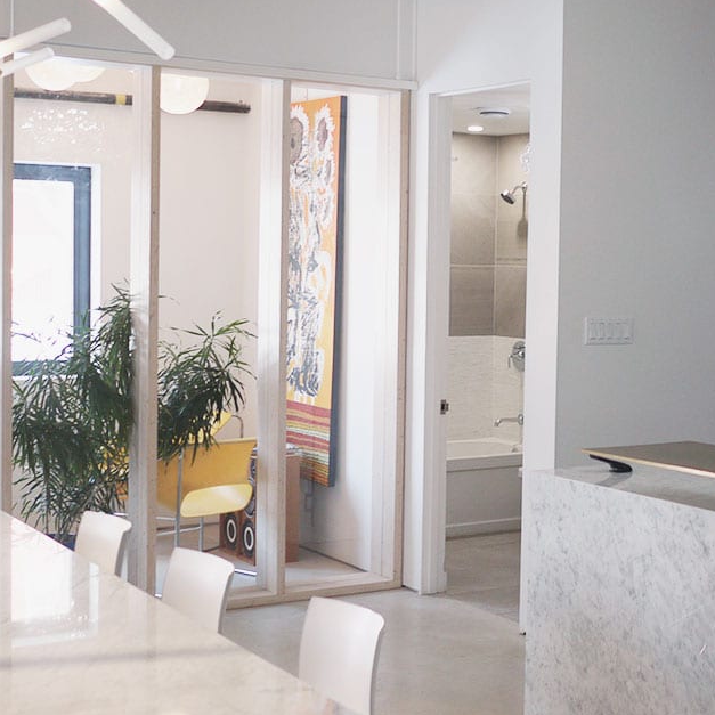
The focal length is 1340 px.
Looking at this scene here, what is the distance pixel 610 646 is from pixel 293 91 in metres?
3.45

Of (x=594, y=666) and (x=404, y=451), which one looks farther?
(x=404, y=451)

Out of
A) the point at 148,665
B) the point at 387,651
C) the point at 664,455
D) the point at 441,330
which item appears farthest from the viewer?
the point at 441,330

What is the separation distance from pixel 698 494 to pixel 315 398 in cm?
313

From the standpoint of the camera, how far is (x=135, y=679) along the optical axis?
263cm

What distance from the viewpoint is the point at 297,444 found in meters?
6.70

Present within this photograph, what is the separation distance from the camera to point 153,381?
613 cm

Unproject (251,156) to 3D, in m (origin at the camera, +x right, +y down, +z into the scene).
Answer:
(-0.50, -0.96, 6.40)

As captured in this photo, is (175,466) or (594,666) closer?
(594,666)

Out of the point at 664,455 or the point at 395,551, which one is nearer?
the point at 664,455

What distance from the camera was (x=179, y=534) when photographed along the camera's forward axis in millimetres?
6234

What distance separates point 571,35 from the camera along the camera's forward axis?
5.62 m

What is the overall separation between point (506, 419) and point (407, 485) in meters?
2.72

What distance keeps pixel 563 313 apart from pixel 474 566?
2014 mm

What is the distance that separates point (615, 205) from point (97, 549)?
276cm

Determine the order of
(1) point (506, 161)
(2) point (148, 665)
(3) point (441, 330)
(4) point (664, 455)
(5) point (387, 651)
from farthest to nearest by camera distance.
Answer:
(1) point (506, 161), (3) point (441, 330), (5) point (387, 651), (4) point (664, 455), (2) point (148, 665)

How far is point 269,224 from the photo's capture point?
641 centimetres

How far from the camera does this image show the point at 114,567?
4.07 metres

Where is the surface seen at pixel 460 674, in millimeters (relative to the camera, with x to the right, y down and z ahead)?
(401, 1236, 5256)

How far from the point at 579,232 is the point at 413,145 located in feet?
4.02

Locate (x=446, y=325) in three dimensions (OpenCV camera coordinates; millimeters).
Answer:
(436, -156, 6555)

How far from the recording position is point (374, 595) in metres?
6.53

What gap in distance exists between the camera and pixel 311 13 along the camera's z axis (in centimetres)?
631
